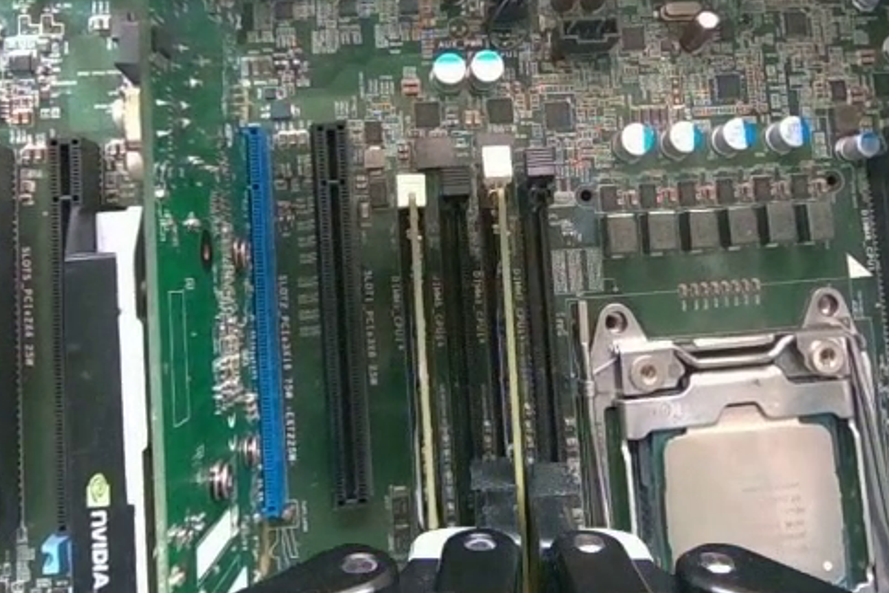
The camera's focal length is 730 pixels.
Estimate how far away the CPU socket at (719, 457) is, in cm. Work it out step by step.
Real size ≈ 7.6 cm
Opposite edges: (587, 467), (883, 446)
Size in pixels = sqrt((883 - 587)^2 + (467 - 446)^2) = 297 px
Distance = focal length * real size / size in pixels = 730 * 7.6 / 297 = 18.7 cm
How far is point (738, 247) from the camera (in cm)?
18.8
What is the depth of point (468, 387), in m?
0.18
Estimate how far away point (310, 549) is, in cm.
17.3
